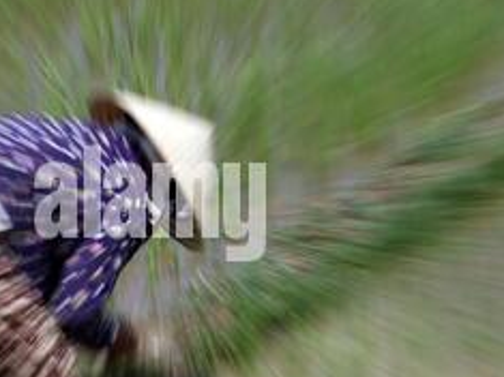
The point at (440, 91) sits 4.74 m from the camera.
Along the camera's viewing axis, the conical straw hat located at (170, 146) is 3.88 m out.
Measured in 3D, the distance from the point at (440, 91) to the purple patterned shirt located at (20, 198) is 1.55 m.
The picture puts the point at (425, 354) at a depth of 4.34 m.
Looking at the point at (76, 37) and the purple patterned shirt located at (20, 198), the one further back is the point at (76, 37).
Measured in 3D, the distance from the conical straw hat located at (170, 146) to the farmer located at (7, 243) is 0.47 m.
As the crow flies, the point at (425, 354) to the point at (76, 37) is 1.34 m.
